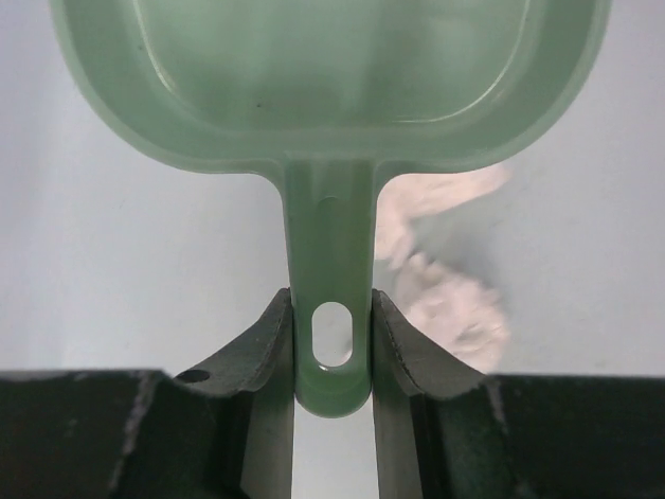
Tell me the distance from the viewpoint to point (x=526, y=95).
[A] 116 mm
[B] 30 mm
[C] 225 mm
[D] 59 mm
[A] 116 mm
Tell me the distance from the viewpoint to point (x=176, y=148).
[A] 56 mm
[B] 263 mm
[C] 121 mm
[C] 121 mm
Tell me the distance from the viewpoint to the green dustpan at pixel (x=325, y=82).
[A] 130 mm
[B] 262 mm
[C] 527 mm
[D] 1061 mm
[A] 130 mm
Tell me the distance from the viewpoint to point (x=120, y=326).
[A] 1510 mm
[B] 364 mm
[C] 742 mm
[B] 364 mm
